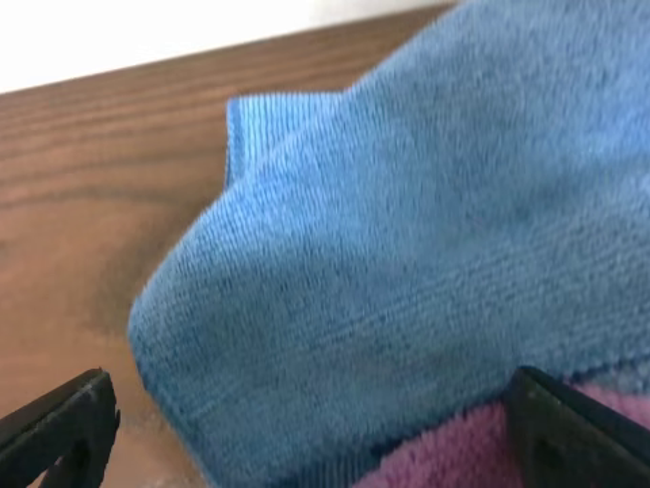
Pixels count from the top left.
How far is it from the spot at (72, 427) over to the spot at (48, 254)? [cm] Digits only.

8.9

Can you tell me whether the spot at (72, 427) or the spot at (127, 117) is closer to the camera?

spot at (72, 427)

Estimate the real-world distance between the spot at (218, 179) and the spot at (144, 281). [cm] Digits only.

4.3

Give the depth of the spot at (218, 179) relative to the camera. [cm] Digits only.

15.3

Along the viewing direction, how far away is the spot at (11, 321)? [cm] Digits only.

13.7

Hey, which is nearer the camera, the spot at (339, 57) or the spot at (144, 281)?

spot at (144, 281)

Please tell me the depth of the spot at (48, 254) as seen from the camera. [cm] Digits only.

14.5

